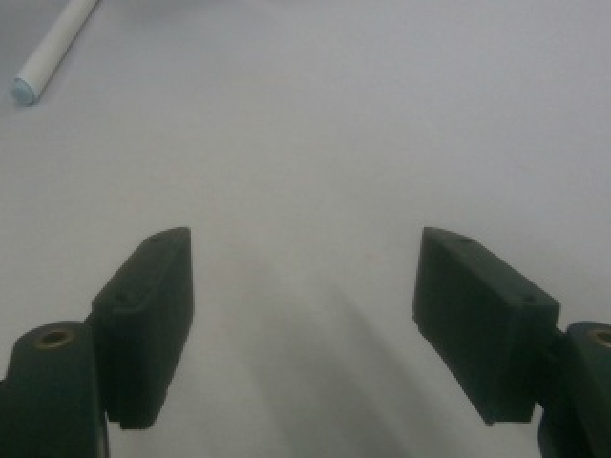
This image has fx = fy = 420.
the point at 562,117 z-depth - 8 in
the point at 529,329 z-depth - 3 in
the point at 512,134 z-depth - 7 in
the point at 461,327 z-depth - 3 in
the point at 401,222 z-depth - 6 in
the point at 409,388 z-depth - 5 in
